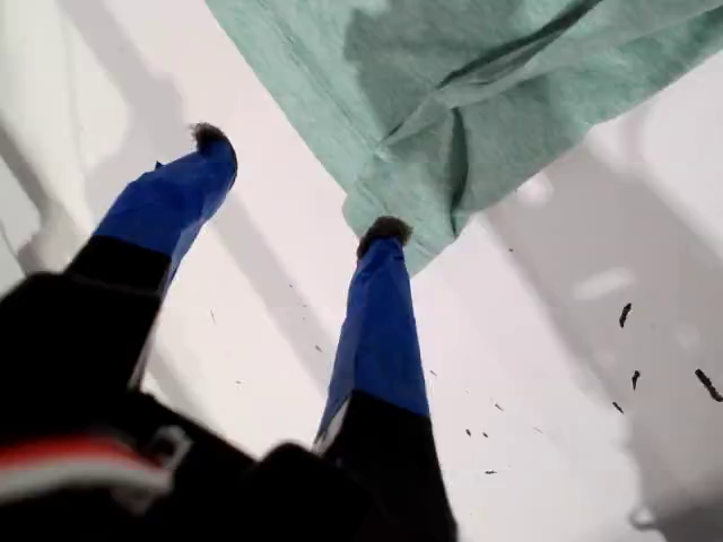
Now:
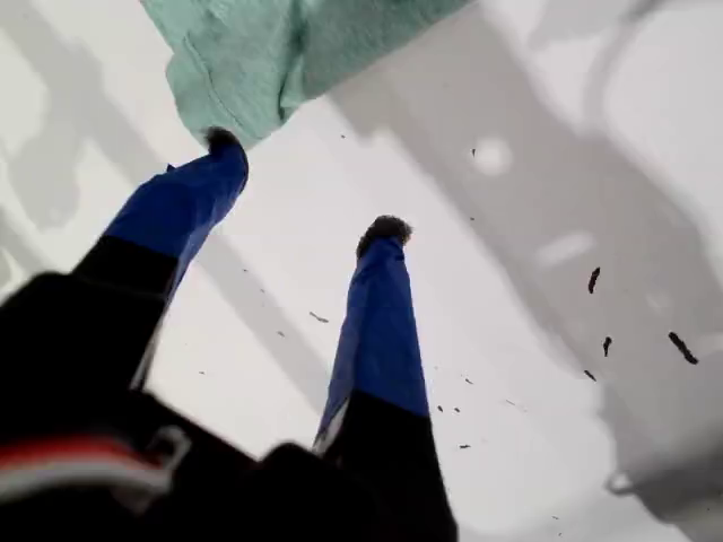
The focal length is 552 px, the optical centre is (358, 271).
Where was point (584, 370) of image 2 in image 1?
[612, 402]
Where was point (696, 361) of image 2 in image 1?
[720, 399]
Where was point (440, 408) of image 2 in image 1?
[467, 431]
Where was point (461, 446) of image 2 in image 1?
[486, 472]
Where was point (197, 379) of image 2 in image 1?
[234, 390]
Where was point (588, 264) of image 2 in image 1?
[620, 300]
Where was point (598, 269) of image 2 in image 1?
[629, 304]
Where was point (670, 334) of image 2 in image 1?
[697, 371]
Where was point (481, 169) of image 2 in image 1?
[525, 206]
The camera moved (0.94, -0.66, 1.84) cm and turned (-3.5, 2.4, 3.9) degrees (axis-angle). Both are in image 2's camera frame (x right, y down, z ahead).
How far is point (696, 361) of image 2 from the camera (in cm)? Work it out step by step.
In image 1: (720, 399)
Lens distortion: small
With the camera's turn undone = (720, 399) rotated by (3.5, -2.4, -3.9) degrees = (691, 338)
Disparity in y = 338 - 361 = -23 px
Pixels from centre = 338 - 271 = 67 px
Depth = (focal length · move down - pixels from centre · move ahead) / disparity = (552 · (-0.66) - 67 · 1.84) / (-23) = (-364.32 - 123.28) / (-23) = -487.6 / (-23) = 21.2 cm
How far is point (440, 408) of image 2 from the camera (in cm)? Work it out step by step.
In image 1: (467, 431)
Lens distortion: small
With the camera's turn undone = (467, 431) rotated by (3.5, -2.4, -3.9) degrees = (451, 387)
Disparity in y = 387 - 408 = -21 px
Pixels from centre = 387 - 271 = 116 px
Depth = (focal length · move down - pixels from centre · move ahead) / disparity = (552 · (-0.66) - 116 · 1.84) / (-21) = (-364.32 - 213.44) / (-21) = -577.76 / (-21) = 27.5 cm
